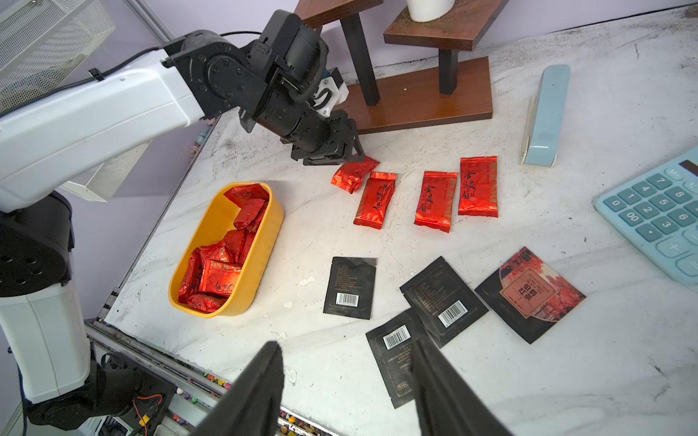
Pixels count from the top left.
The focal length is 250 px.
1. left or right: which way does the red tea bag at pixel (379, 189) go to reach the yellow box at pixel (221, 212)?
left
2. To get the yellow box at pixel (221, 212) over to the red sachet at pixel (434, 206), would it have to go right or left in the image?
right
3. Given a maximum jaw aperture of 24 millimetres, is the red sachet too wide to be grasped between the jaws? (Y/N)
Y
